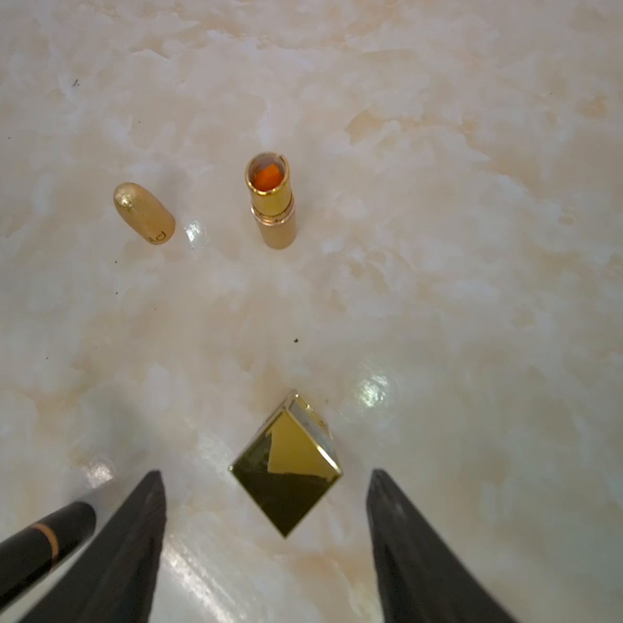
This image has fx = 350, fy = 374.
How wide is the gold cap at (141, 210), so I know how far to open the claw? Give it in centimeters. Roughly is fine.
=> Probably around 2 centimeters.
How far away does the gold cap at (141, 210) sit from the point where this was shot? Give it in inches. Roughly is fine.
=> Somewhere near 6 inches.
